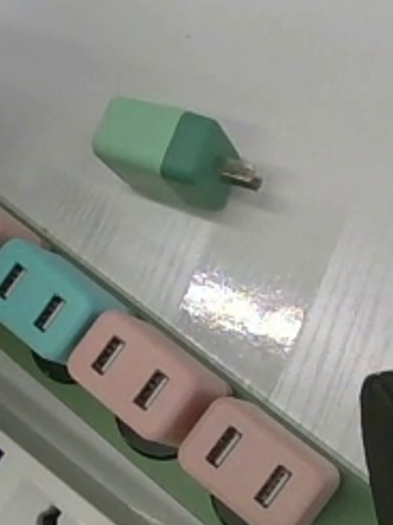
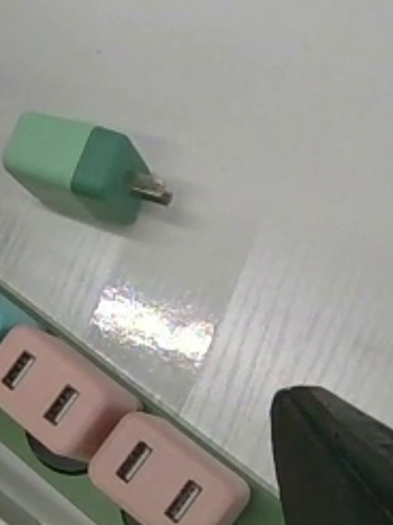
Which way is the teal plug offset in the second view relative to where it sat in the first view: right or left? left
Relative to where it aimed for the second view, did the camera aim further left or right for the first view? left
